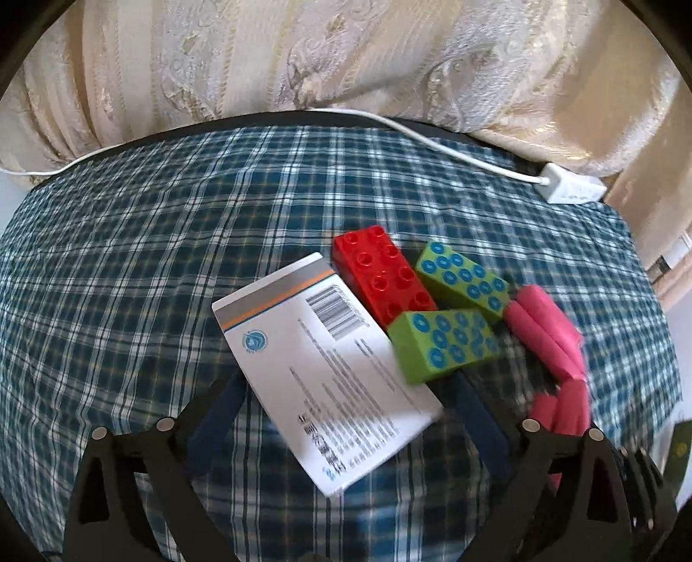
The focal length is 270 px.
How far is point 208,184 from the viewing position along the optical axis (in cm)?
19.0

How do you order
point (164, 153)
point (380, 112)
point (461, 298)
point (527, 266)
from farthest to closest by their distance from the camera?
point (380, 112) > point (164, 153) > point (527, 266) > point (461, 298)

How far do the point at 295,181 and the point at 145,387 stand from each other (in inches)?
7.10

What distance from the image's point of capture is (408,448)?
0.358 feet

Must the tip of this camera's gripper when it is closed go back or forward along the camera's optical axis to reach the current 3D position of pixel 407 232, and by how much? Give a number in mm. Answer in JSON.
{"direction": "forward", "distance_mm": 49}

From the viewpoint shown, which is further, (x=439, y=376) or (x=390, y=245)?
(x=390, y=245)

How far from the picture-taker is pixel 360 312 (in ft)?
0.41

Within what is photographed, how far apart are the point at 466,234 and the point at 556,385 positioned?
0.13 m

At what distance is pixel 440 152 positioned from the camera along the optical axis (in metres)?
0.25

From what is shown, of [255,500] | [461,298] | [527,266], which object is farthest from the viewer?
[527,266]

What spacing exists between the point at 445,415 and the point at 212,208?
20.5cm

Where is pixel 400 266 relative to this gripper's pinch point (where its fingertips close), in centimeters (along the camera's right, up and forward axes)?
(2.9, 5.0, 1.0)

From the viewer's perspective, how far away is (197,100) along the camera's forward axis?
0.760 feet

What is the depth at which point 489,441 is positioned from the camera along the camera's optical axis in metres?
0.07

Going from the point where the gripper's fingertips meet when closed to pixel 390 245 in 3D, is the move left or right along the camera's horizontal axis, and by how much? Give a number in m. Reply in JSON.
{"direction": "right", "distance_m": 0.024}

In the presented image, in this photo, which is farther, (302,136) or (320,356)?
(302,136)

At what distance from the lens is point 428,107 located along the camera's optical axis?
0.793 ft

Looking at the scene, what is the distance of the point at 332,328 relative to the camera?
11.8 cm

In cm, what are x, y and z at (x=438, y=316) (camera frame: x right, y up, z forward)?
(4.2, -1.0, 11.6)

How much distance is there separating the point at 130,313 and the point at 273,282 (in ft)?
0.34

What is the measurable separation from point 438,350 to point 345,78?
0.29m

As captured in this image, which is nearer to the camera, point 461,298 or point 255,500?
point 255,500

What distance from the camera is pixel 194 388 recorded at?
0.369 ft

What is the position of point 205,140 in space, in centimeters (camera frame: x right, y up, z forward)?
(-15.9, 17.2, 23.3)

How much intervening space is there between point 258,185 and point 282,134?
98mm

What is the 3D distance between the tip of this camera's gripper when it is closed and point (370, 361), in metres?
0.02

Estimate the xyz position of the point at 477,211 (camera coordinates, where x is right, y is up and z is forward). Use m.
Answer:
(0.112, 0.072, 0.204)
